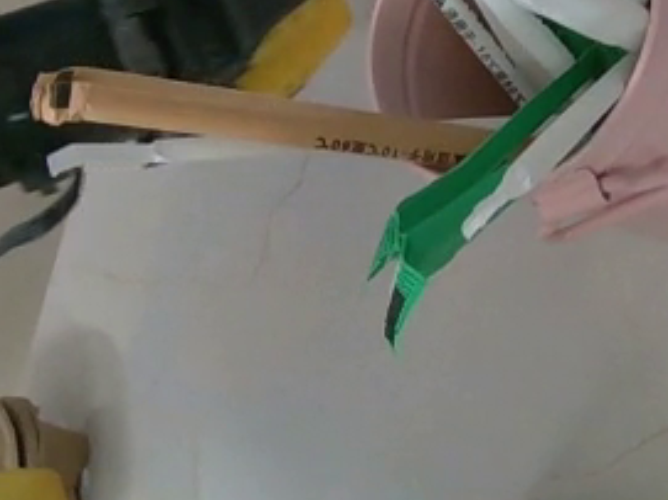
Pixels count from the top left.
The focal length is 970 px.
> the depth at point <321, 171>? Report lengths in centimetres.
I'd say 46 centimetres.
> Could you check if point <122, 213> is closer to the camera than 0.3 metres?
no
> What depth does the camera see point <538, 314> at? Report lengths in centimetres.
That's 37 centimetres.
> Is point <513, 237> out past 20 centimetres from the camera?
yes
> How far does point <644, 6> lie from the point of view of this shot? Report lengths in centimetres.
Depth: 22 centimetres.
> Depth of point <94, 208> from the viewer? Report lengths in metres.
Around 0.59 metres.
